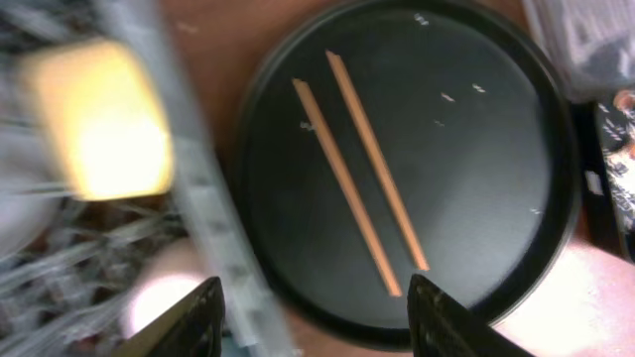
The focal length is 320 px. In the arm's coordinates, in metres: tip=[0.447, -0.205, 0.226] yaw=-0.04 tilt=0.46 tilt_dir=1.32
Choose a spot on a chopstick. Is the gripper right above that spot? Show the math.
Chopstick: pixel (329, 147)
Spot straight below the gripper: (292, 211)
Offset right in the picture ≈ 0.037 m
Offset up in the picture ≈ 0.066 m
Picture right, in the arm's axes = (cos(yaw), sin(yaw)) = (cos(-0.04), sin(-0.04)) = (0.999, -0.040)
Picture up, in the arm's axes = (-sin(yaw), cos(yaw)) = (0.040, 0.999)
Move = offset right * picture right + offset up * picture up = 0.037 * (0.999, -0.040) + 0.066 * (0.040, 0.999) = (0.040, 0.064) m
New position = tip + move = (0.447, -0.205) + (0.040, 0.064) = (0.487, -0.141) m
Length of the move = sqrt(0.040^2 + 0.064^2) = 0.075 m
Lined up (within 0.02 m)? 0.075 >= 0.02, so no
